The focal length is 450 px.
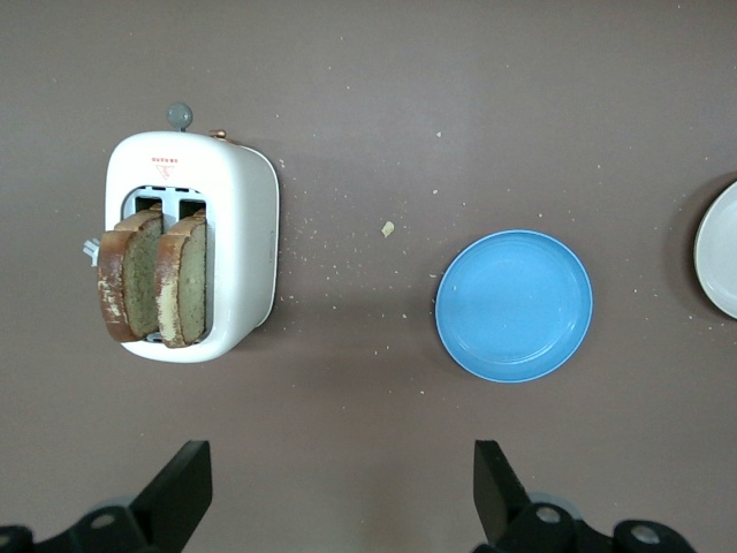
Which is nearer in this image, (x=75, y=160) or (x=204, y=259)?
(x=204, y=259)

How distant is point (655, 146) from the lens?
0.545 metres

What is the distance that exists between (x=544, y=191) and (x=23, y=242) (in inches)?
26.70

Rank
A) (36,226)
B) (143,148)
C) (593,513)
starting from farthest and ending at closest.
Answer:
1. (593,513)
2. (36,226)
3. (143,148)

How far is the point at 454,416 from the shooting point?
2.012 feet

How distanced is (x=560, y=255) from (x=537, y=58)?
239mm

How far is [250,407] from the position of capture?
0.617 metres

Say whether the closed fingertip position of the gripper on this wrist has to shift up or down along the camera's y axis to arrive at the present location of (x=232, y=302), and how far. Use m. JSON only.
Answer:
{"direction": "up", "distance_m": 0.042}

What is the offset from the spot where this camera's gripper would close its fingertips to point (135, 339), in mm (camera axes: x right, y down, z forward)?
(-194, -12, 218)

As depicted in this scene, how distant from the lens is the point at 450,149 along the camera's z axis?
0.551 m

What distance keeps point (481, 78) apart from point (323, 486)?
584 mm

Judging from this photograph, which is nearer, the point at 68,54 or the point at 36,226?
the point at 68,54

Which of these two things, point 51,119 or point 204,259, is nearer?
point 204,259

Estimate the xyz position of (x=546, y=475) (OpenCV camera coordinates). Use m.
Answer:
(0.246, 0.274, 0.626)

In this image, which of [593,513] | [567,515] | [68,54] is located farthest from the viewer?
[593,513]

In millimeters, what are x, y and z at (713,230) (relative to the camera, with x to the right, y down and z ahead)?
(427, -63, 554)

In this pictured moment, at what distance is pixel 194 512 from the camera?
0.136 meters

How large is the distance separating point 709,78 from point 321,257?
51.6 cm

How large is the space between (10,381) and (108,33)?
48.4cm

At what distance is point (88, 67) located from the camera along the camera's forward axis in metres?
0.542

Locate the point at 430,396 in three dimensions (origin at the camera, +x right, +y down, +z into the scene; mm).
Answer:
(79, 157, 609)

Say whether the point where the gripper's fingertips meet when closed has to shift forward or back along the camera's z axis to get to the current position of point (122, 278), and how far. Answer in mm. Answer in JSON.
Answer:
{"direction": "forward", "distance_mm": 189}

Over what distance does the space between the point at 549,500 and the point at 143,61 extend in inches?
31.28

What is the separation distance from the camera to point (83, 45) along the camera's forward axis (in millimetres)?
537

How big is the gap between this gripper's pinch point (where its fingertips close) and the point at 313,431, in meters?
0.486

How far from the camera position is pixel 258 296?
0.502 meters

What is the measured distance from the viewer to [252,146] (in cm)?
55.5
